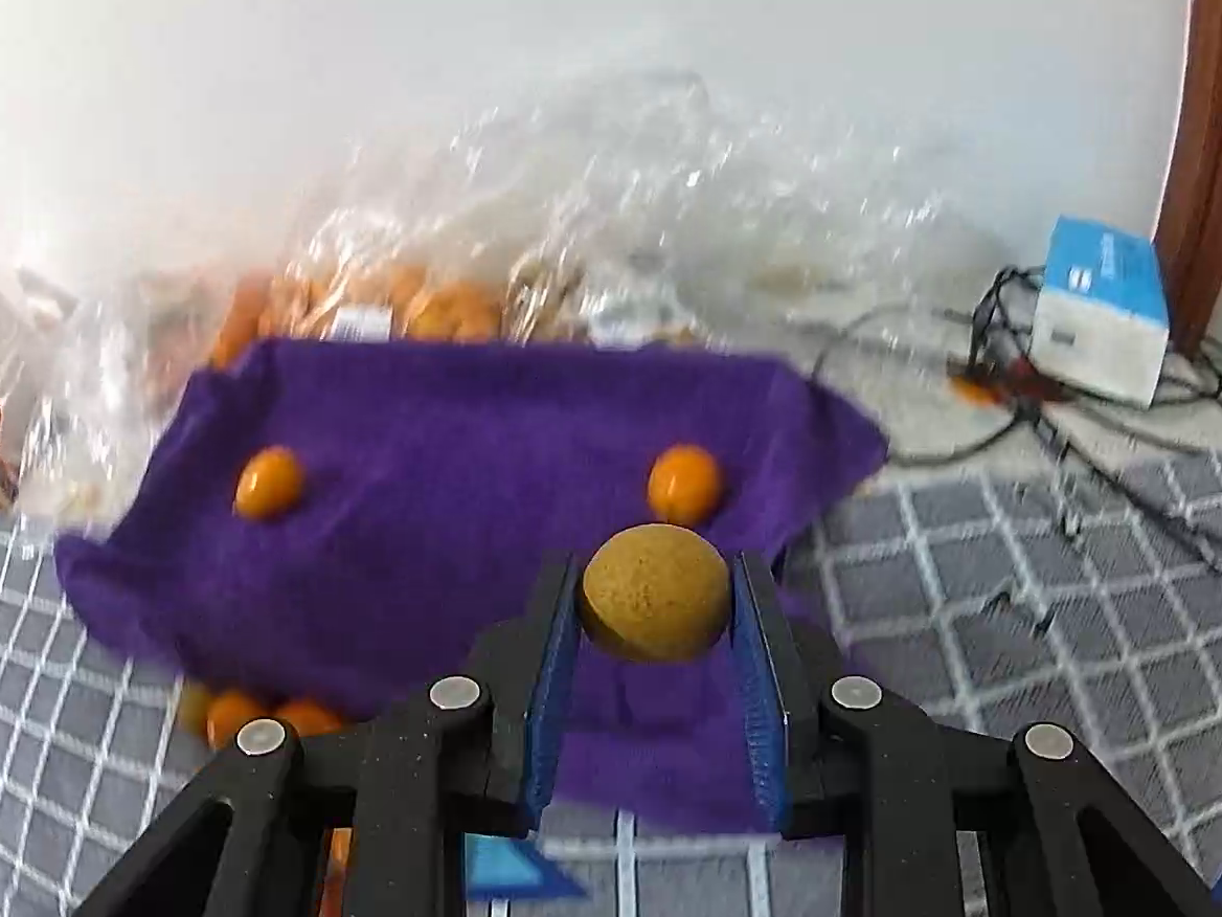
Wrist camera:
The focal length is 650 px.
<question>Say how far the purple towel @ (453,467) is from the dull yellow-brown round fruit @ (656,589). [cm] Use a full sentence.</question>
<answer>A string stretched from the purple towel @ (453,467) to the dull yellow-brown round fruit @ (656,589) would measure 23.9 cm.</answer>
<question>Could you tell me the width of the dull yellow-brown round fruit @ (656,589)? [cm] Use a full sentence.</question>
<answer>The true width of the dull yellow-brown round fruit @ (656,589) is 2.6 cm.</answer>
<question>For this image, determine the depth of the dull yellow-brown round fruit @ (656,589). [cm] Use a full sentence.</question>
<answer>From the lens, the dull yellow-brown round fruit @ (656,589) is about 10.4 cm away.</answer>
